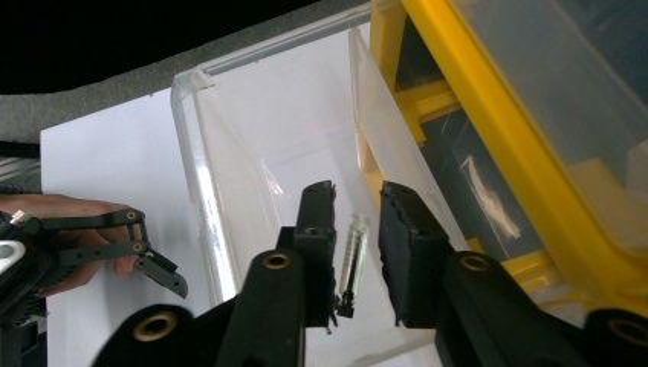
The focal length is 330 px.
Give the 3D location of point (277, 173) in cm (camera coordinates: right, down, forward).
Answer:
(-4.6, -1.0, 33.4)

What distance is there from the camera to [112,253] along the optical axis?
22.4 cm

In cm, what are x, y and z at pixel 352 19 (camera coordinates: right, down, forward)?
(1.3, -7.4, 15.0)

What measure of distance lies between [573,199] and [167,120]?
377mm

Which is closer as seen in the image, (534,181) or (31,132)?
(534,181)

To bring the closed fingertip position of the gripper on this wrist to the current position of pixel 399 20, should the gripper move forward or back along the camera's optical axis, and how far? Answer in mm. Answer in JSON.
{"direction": "forward", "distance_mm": 33}

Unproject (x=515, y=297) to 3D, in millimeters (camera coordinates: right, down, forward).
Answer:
(35, 21, 59)

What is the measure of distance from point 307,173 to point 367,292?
0.125 meters

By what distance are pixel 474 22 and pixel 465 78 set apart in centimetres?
1.8

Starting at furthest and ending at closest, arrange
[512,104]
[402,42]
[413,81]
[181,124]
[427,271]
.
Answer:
[413,81], [402,42], [181,124], [512,104], [427,271]

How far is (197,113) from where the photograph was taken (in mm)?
132

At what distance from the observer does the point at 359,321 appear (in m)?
0.276

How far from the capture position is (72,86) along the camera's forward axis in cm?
116.4

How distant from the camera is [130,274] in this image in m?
0.307

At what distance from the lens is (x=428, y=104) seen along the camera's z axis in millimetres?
205

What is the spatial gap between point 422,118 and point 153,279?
0.696ft

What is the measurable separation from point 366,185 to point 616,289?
25.0 centimetres

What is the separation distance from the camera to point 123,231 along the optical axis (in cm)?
25.0

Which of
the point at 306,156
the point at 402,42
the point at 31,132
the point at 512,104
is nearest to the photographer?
the point at 512,104

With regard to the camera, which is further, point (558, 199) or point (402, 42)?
point (402, 42)

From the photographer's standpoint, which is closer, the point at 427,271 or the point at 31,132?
the point at 427,271

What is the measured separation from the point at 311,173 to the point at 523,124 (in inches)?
9.82

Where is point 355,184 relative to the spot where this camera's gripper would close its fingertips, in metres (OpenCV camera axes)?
(0.022, -0.006, 0.210)

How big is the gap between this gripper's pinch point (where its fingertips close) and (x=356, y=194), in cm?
20.6

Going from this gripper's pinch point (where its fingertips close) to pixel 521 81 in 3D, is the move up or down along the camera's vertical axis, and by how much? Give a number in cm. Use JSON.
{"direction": "up", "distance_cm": 3.5}

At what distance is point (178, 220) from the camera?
32.4 centimetres

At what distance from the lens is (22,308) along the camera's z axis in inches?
8.16
